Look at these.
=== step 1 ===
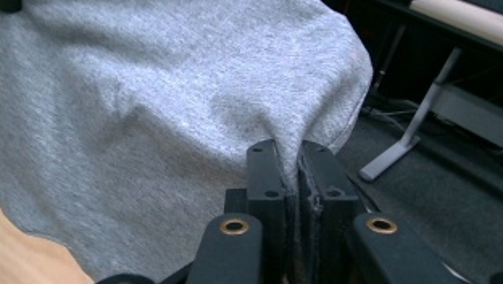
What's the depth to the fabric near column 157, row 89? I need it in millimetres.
173 millimeters
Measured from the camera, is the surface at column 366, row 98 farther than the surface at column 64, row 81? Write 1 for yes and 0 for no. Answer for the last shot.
1
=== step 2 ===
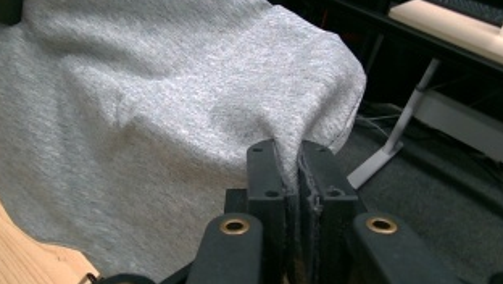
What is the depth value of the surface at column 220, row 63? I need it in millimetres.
188 millimeters
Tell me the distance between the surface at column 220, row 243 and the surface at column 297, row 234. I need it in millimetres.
33 millimeters
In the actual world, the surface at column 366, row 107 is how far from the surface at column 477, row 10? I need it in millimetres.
910 millimeters
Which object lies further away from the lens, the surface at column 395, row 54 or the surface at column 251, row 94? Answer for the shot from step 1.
the surface at column 395, row 54
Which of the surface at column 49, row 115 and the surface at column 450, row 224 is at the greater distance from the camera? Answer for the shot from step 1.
the surface at column 450, row 224
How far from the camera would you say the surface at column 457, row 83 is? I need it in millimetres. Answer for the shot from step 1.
1631 millimeters
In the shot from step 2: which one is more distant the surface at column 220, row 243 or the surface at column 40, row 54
the surface at column 40, row 54
